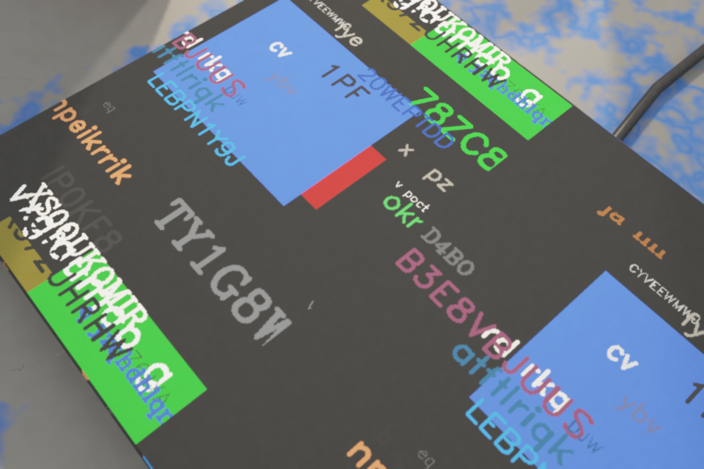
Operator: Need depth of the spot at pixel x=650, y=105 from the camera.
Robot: 25.9cm.
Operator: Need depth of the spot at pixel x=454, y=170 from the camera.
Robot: 21.2cm.
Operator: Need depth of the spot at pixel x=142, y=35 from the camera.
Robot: 27.4cm.
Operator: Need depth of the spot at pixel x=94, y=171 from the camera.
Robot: 20.8cm.
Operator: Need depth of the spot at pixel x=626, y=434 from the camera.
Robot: 17.3cm.
